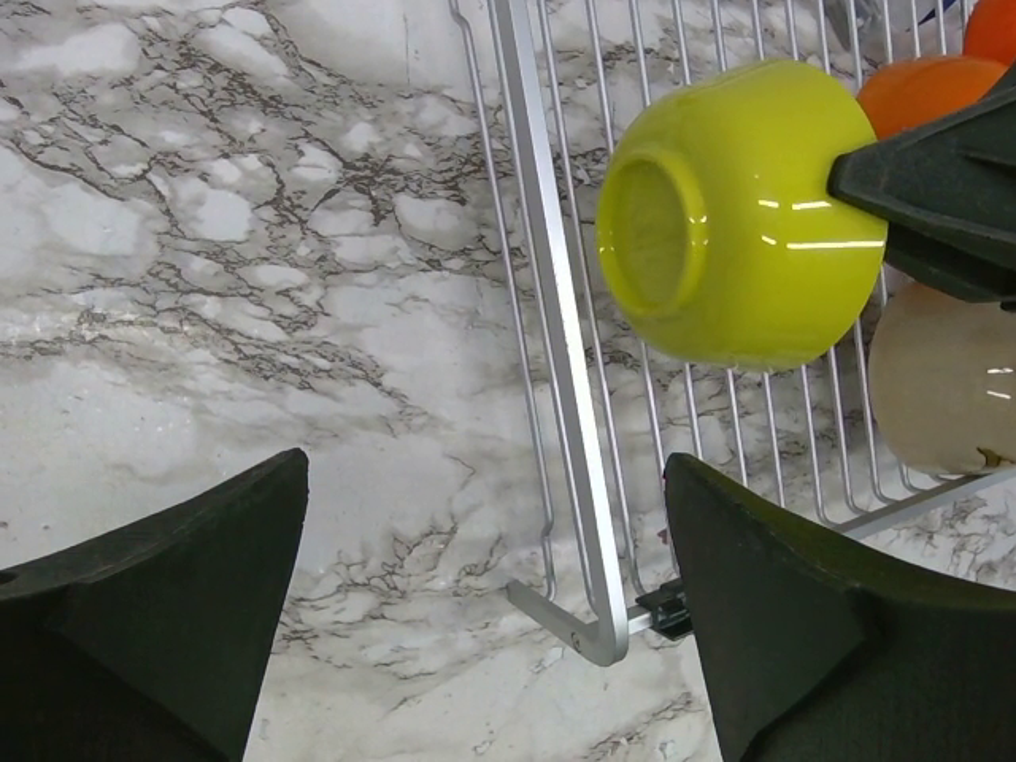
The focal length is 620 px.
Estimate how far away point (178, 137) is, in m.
0.245
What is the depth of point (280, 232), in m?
0.261
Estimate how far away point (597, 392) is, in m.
0.323
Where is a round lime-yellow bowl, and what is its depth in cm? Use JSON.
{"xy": [735, 262], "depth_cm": 19.3}
